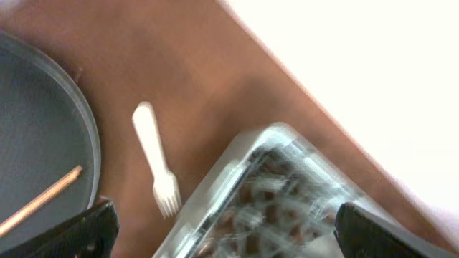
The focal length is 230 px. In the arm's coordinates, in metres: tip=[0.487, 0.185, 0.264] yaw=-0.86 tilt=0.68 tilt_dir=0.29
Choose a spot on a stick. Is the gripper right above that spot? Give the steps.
Stick: pixel (41, 199)
Spot straight below the gripper: (172, 182)
Offset right in the image ≈ -0.164 m
Offset up in the image ≈ -0.020 m
Image right, in the arm's axes = (cos(yaw), sin(yaw)) = (cos(-0.86), sin(-0.86)) = (0.652, -0.758)
Image up, in the arm's axes = (-sin(yaw), cos(yaw)) = (0.758, 0.652)
Move = offset right · image right + offset up · image up = -0.164 · (0.652, -0.758) + (-0.020) · (0.758, 0.652) = (-0.122, 0.111) m
Goal = tip + move = (0.487, 0.185) + (-0.122, 0.111) = (0.365, 0.296) m
Length of the move = √((-0.122)² + 0.111²) = 0.165 m
Lined up (within 0.02 m)? 0.165 ≥ 0.02, so no
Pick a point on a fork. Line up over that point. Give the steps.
Fork: pixel (166, 193)
Spot straight below the gripper: (172, 182)
Offset right in the image ≈ -0.007 m
Offset up in the image ≈ -0.016 m
Image right, in the arm's axes = (cos(yaw), sin(yaw)) = (cos(-0.86), sin(-0.86)) = (0.652, -0.758)
Image up, in the arm's axes = (-sin(yaw), cos(yaw)) = (0.758, 0.652)
Move = offset right · image right + offset up · image up = -0.007 · (0.652, -0.758) + (-0.016) · (0.758, 0.652) = (-0.017, -0.005) m
Goal = tip + move = (0.487, 0.185) + (-0.017, -0.005) = (0.470, 0.180) m
Length of the move = √((-0.017)² + (-0.005)²) = 0.018 m
Lined up before moving (within 0.02 m)? 0.018 < 0.02, so yes
